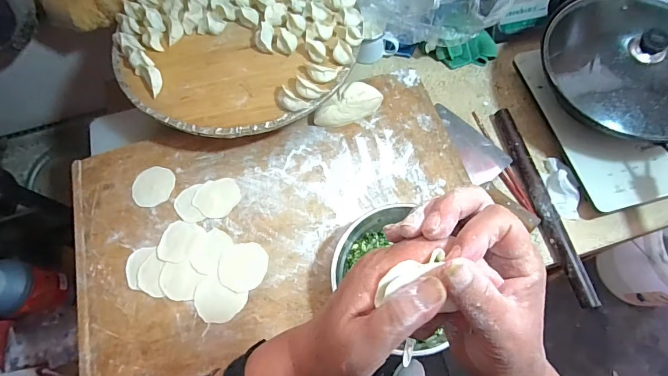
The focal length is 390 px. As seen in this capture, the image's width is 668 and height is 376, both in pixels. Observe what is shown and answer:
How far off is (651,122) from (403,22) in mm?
460

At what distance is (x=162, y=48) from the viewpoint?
72.8 centimetres

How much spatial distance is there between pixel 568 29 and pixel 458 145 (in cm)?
27.9

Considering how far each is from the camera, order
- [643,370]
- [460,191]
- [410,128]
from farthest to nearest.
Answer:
[643,370], [410,128], [460,191]

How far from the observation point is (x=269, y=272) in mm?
637

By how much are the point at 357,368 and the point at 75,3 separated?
3.152ft

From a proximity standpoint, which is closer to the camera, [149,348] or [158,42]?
[149,348]

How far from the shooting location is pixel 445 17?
0.755 meters

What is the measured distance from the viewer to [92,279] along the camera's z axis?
650mm

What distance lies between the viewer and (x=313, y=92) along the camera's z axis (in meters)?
0.654

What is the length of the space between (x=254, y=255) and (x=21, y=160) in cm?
110.5

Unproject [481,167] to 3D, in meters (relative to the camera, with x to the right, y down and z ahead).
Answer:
(0.278, -0.039, 0.718)

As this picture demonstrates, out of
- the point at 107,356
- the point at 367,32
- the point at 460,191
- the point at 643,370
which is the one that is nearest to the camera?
the point at 460,191

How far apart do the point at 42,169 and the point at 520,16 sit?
57.49 inches

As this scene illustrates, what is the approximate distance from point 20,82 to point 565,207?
4.575 feet

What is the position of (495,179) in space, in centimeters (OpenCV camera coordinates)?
(29.8, -1.5, 70.5)

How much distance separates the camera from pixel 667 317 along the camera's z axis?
4.201 feet

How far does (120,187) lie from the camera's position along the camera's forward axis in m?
0.723

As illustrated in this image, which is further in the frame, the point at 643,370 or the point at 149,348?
the point at 643,370

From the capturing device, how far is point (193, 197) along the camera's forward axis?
70.0cm

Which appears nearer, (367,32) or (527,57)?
(527,57)

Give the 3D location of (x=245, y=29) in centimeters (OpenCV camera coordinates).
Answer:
(-16.6, -29.9, 74.4)

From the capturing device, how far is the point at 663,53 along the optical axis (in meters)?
0.601
